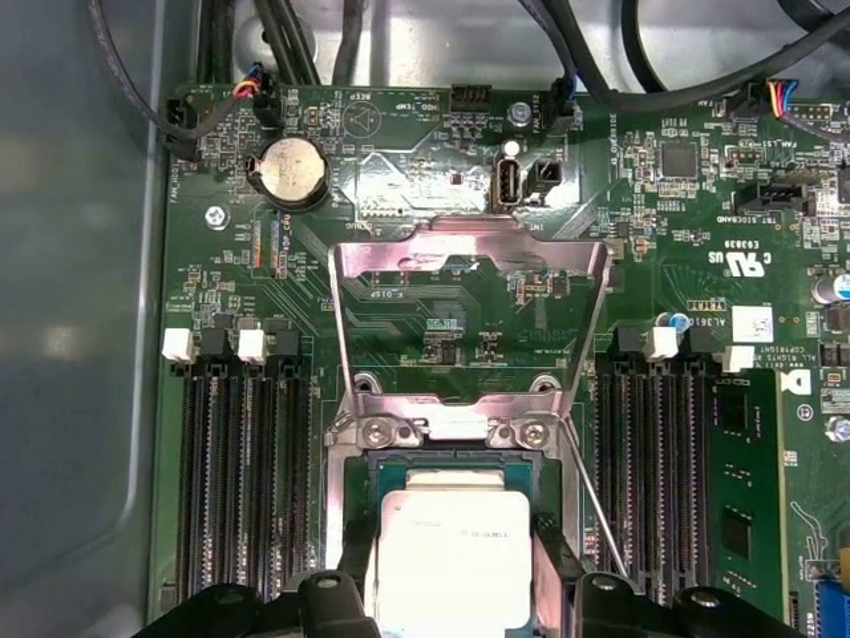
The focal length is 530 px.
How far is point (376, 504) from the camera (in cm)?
15.3
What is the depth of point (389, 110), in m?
0.168
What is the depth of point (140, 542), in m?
0.153
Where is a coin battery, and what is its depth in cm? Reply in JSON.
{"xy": [290, 174], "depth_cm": 16.0}
